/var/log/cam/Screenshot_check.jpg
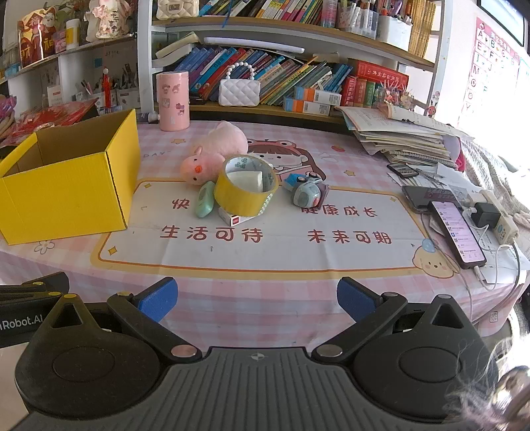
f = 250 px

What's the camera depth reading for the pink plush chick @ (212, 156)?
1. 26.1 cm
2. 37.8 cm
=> 2
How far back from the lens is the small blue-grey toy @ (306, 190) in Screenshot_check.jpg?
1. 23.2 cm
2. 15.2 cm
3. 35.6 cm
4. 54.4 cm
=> 3
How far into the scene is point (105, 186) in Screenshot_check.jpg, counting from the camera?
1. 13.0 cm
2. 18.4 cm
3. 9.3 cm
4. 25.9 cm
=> 4
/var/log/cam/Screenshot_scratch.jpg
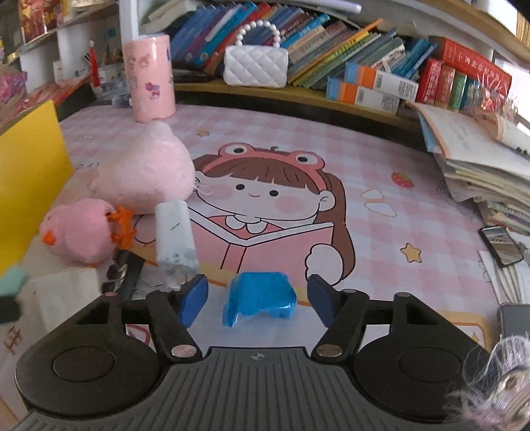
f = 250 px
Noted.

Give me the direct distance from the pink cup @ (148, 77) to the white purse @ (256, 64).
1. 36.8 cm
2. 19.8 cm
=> 2
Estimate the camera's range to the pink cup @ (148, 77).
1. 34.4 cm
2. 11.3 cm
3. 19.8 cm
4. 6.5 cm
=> 1
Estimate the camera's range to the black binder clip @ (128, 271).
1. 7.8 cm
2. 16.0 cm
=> 2
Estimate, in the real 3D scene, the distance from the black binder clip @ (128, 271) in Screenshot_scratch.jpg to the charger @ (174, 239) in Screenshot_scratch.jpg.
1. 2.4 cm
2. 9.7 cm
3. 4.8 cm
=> 3
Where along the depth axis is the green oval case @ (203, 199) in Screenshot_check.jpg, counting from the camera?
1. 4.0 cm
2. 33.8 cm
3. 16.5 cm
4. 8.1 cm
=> 2
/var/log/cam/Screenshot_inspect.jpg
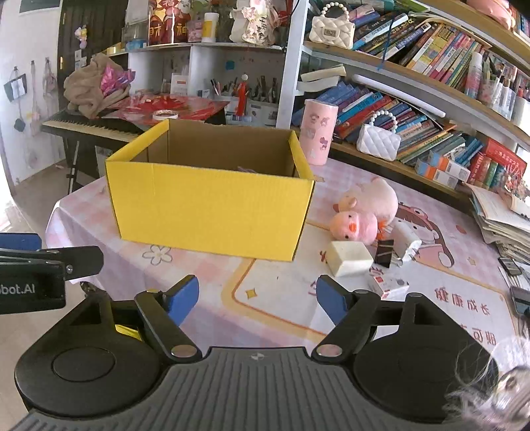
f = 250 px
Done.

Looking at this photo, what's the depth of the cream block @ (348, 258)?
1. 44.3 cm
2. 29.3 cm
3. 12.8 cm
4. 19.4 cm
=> 2
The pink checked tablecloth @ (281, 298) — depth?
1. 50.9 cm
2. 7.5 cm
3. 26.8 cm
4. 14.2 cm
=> 3
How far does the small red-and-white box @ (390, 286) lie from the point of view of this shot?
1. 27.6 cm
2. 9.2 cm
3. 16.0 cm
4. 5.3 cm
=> 1
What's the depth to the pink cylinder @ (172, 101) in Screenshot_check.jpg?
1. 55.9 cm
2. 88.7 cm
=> 1
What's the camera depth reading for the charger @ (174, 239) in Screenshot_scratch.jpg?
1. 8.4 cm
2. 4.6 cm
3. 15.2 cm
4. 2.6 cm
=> 3
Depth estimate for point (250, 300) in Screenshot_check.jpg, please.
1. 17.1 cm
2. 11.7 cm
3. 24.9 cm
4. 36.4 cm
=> 3
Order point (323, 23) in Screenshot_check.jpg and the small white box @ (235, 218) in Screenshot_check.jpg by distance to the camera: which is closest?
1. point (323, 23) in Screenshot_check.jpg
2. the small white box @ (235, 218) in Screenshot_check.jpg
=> 2
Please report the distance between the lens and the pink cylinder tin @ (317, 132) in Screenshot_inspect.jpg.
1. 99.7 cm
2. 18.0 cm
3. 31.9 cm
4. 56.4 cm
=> 4
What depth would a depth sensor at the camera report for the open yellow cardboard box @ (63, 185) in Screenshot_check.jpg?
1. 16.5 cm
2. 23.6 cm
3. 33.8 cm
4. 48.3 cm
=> 2
